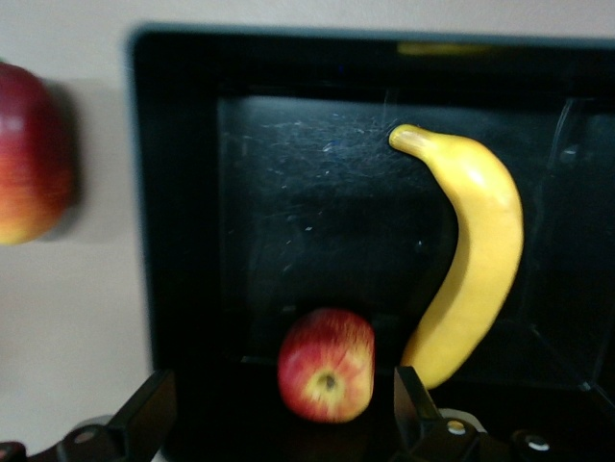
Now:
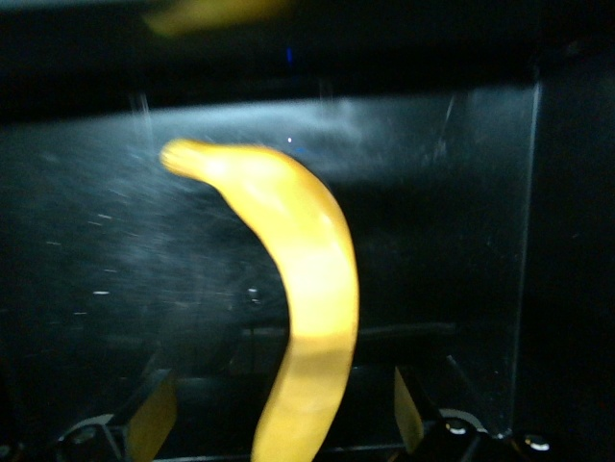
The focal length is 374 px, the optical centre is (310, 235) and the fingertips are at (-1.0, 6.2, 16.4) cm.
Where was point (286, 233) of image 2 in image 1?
[480, 200]
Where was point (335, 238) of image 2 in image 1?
[514, 208]
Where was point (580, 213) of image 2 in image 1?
out of view
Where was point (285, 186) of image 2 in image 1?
[486, 168]
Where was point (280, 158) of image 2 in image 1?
[481, 146]
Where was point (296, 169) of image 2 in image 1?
[492, 156]
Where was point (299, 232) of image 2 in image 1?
[490, 201]
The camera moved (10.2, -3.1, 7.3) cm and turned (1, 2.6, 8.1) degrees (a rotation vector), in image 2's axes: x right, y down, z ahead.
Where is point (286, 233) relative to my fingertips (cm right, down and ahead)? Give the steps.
Same point in image 1: (480, 200)
Lens distortion: small
With the camera's turn undone = (480, 200) rotated by (-1, -2.6, -8.1) degrees = (454, 185)
Disparity in x = 454 - 286 = 168 px
Pixels from centre = 454 - 310 = 144 px
Depth = (focal length * move right - pixels from centre * move ahead) / disparity = (374 * 10.2 - 144 * 7.3) / 168 = (3814.8 - 1051.2) / 168 = 2763.6 / 168 = 16.4 cm
Right of the camera = (x - centre x) * depth / focal length = (286 - 310) * 16.4 / 374 = -1.1 cm
Down from the camera = (y - centre y) * depth / focal length = (233 - 235) * 16.4 / 374 = -0.1 cm
Offset = (right, down, depth) - fingertips = (-1.1, -0.1, 16.4) - (-1.0, 6.2, 16.4) = (-0.1, -6.3, 0.0) cm
Would closing now pinch that exact spot? no
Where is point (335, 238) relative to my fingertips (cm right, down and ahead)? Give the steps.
Same point in image 1: (514, 208)
Lens distortion: small
With the camera's turn undone = (514, 208) rotated by (-1, -2.6, -8.1) degrees = (487, 188)
Disparity in x = 487 - 335 = 152 px
Pixels from centre = 487 - 310 = 177 px
Depth = (focal length * move right - pixels from centre * move ahead) / disparity = (374 * 10.2 - 177 * 7.3) / 152 = (3814.8 - 1292.1) / 152 = 2522.7 / 152 = 16.6 cm
Right of the camera = (x - centre x) * depth / focal length = (335 - 310) * 16.6 / 374 = 1.1 cm
Down from the camera = (y - centre y) * depth / focal length = (238 - 235) * 16.6 / 374 = 0.1 cm
Offset = (right, down, depth) - fingertips = (1.1, 0.1, 16.6) - (-1.0, 6.2, 16.4) = (2.1, -6.1, 0.2) cm
Would closing now pinch that exact spot? no
